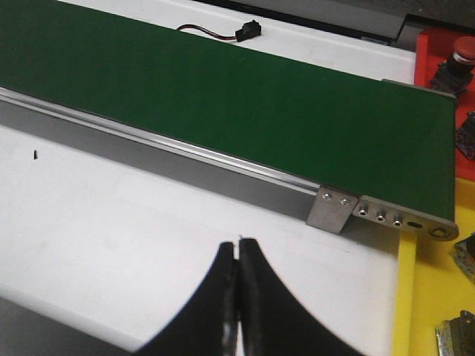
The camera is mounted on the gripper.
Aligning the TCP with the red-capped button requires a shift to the right.
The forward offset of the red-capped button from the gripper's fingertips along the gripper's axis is 34.2cm.
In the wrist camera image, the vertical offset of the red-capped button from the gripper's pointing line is 5.5cm up.
